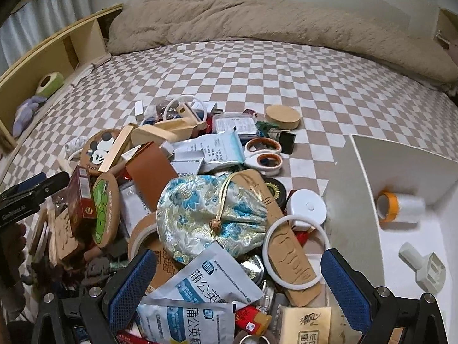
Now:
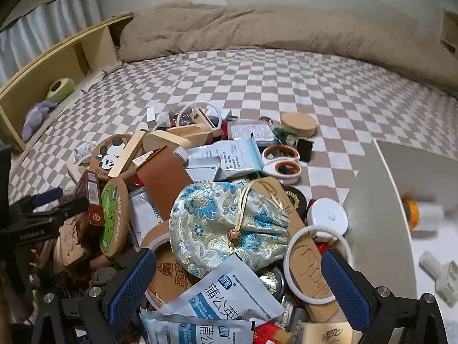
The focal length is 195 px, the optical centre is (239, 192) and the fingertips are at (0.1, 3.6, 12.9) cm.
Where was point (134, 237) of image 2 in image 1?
[124, 228]
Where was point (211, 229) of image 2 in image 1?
[195, 219]
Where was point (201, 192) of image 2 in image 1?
[185, 185]
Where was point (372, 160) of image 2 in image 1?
[349, 155]
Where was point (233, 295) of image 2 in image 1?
[215, 279]
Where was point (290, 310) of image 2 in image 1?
[271, 295]
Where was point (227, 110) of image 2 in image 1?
[213, 103]
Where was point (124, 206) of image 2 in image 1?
[114, 199]
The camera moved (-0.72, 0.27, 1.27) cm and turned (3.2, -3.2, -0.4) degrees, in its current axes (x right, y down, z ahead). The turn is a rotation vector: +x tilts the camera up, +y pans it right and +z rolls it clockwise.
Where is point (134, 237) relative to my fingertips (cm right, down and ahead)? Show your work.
Match in image 1: (124, 228)
Lens distortion: too large to triangulate
Depth ≈ 17.6 cm
Right of the camera ≈ -10.8 cm
Down from the camera ≈ 4.6 cm
Offset = (right, down, depth) − fingertips = (-10.8, 4.6, 17.6) − (0.1, 3.6, 12.9) = (-10.9, 1.0, 4.7) cm
Would the fingertips close on that exact spot? no
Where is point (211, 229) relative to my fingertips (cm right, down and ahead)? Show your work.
Match in image 1: (195, 219)
Lens distortion: small
With the camera's turn undone = (195, 219) rotated by (-3.2, 3.2, 0.4) degrees = (206, 230)
Parallax in x = 206 − 211 = -5 px, too small to triangulate
Depth ≈ 14.9 cm
Right of the camera = (x − centre x) × depth / focal length = (211 − 239) × 14.9 / 195 = -2.1 cm
Down from the camera = (y − centre y) × depth / focal length = (229 − 192) × 14.9 / 195 = 2.8 cm
Offset = (right, down, depth) − fingertips = (-2.1, 2.8, 14.9) − (0.1, 3.6, 12.9) = (-2.2, -0.8, 2.0) cm
Would the fingertips close on that exact spot? no
